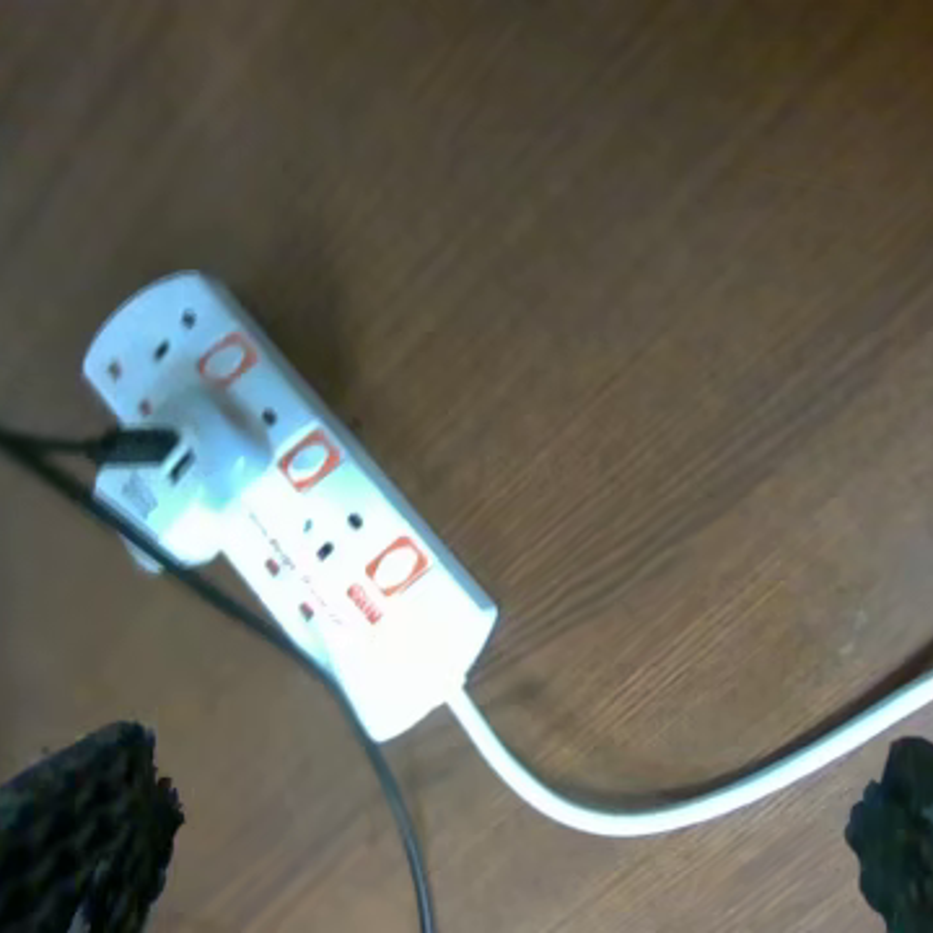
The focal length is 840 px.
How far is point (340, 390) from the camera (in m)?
0.350
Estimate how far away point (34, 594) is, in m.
0.395
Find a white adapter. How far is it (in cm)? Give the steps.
Location: (268, 493)
Edges: (105, 324), (432, 705)
Apparent size = sqrt((432 - 105)^2 + (705 - 324)^2) = 502 px
True size: about 20.7 cm
Depth = focal length * true size / apparent size = 840 * 20.7 / 502 = 34.6 cm
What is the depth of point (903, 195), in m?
0.292
